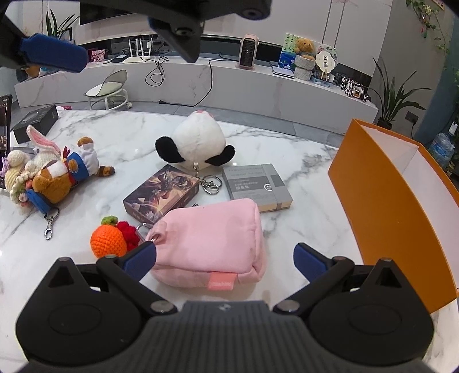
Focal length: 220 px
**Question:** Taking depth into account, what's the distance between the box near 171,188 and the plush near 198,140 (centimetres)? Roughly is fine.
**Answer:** 8

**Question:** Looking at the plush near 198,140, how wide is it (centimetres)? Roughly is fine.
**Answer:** 9

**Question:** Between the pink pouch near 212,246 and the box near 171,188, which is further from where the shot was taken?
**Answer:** box

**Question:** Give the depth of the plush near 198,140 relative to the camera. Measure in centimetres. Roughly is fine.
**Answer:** 29

